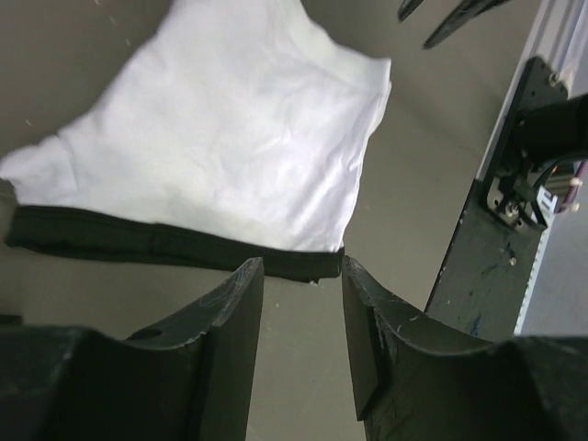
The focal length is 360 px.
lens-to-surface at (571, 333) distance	0.405 metres
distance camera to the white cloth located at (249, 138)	0.240 metres
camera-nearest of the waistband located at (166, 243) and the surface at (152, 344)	the surface at (152, 344)
